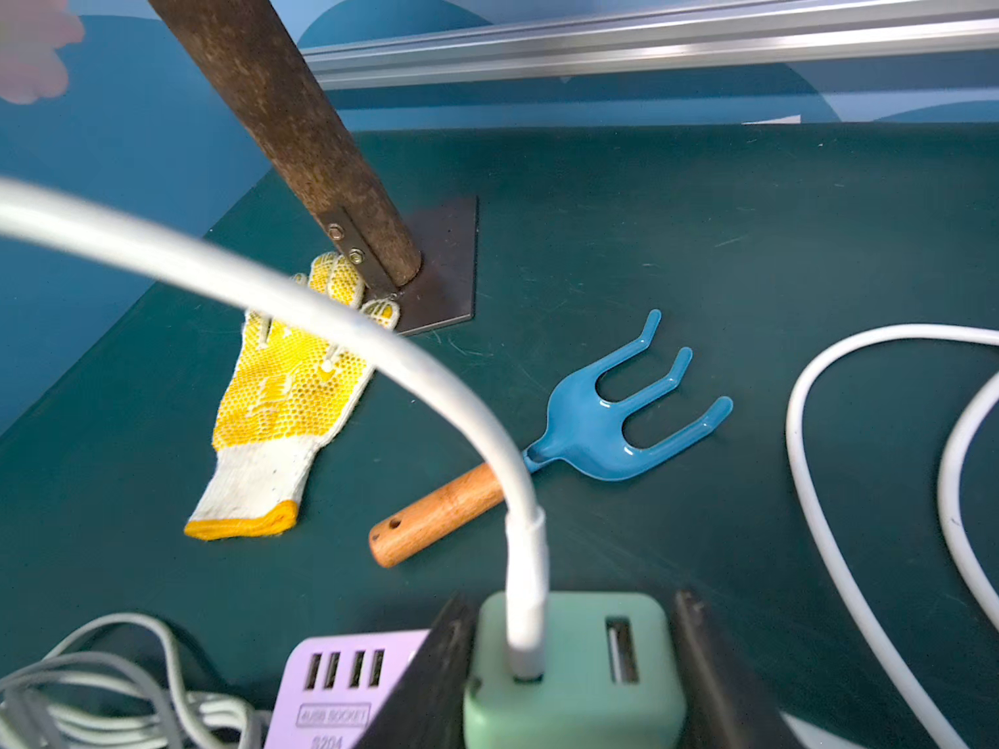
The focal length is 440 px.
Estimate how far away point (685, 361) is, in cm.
26.8
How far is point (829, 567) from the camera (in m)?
0.192
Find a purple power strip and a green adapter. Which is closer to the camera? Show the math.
Purple power strip: pixel (344, 671), depth ~ 19.7 cm
Green adapter: pixel (589, 726), depth ~ 6.9 cm
Compare the depths: 6.9 < 19.7
Closer to the camera: green adapter
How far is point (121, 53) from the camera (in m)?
0.443
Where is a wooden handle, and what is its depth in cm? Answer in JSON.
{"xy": [462, 499], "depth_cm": 24.0}
